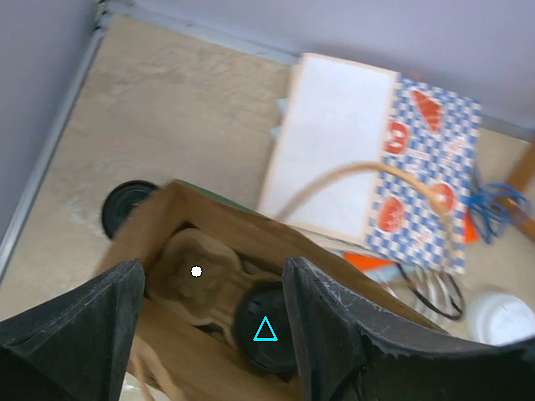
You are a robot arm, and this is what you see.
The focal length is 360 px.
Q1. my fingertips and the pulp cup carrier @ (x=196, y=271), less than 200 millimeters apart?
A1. No.

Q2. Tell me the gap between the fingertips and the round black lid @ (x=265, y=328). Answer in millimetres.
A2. 230 millimeters.

